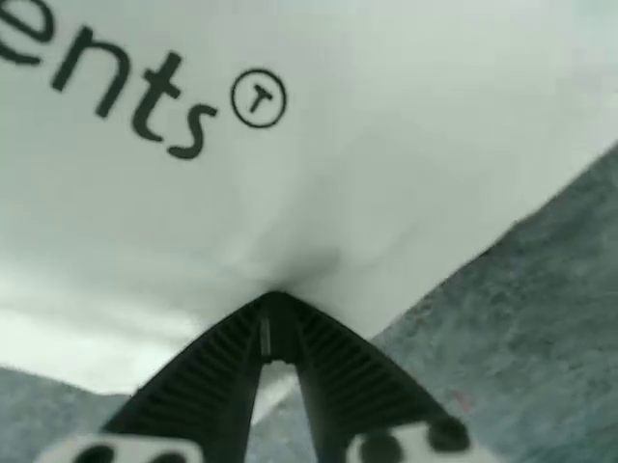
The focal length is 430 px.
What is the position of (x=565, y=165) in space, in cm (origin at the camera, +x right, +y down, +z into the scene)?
(6.8, -1.8, 11.5)

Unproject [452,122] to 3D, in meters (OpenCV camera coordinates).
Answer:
(0.036, -0.027, 0.107)

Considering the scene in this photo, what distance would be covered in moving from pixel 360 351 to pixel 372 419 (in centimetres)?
2.0

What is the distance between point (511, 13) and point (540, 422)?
149mm

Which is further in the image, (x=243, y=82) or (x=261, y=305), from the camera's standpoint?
(x=261, y=305)

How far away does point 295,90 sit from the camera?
3.93 inches

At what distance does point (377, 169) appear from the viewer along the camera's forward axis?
111 mm

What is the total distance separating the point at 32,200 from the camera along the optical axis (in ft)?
0.346

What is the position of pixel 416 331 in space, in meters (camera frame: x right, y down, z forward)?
(0.035, 0.032, 0.139)

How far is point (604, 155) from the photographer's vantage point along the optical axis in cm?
11.5

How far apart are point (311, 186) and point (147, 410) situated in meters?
0.063

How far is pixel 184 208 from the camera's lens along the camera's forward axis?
0.111 meters

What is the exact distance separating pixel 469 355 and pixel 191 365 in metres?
0.095

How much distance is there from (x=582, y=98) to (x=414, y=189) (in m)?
0.045

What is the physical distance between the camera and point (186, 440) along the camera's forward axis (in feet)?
0.260

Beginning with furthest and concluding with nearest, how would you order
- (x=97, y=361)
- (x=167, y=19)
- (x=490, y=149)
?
1. (x=97, y=361)
2. (x=490, y=149)
3. (x=167, y=19)

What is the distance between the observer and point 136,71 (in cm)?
9.5

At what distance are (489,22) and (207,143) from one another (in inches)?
2.71

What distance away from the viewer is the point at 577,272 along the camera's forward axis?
0.134 metres

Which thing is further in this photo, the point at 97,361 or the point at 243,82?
the point at 97,361

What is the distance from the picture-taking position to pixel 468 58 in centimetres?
9.9

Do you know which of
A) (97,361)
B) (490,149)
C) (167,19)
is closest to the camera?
(167,19)

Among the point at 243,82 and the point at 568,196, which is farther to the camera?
the point at 568,196
